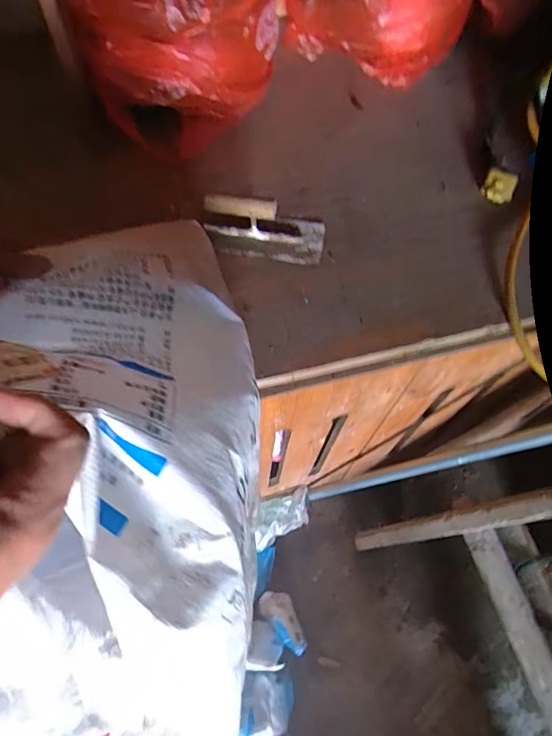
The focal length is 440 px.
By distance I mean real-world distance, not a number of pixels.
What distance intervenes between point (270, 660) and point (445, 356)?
731 millimetres

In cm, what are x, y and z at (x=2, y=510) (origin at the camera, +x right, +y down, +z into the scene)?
(-11.1, 5.8, 17.7)

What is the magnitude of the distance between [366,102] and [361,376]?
19.80 inches

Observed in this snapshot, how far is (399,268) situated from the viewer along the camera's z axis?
592 mm

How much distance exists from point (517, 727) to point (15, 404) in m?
1.222

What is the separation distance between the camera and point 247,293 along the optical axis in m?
0.556

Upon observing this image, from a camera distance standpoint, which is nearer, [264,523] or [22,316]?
[22,316]

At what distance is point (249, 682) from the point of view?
0.880m

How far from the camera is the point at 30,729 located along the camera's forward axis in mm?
283

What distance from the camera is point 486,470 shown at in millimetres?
1173

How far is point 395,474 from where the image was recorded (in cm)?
82.6

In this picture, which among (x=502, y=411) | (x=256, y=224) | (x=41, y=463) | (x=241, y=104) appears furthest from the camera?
(x=502, y=411)

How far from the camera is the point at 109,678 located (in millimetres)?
345

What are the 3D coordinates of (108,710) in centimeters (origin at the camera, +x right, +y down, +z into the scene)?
(-13.3, 27.0, 34.6)

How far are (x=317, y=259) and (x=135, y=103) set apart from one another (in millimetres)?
377

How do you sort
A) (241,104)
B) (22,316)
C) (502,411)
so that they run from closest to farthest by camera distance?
(22,316) → (241,104) → (502,411)

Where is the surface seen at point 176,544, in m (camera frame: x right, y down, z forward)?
(-0.062, 0.111, 0.275)

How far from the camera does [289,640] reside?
0.918m

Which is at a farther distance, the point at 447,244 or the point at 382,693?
the point at 382,693

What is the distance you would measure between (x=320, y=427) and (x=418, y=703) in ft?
2.418

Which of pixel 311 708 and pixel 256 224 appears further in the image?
pixel 311 708

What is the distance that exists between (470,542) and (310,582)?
437 millimetres

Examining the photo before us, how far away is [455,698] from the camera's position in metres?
0.966
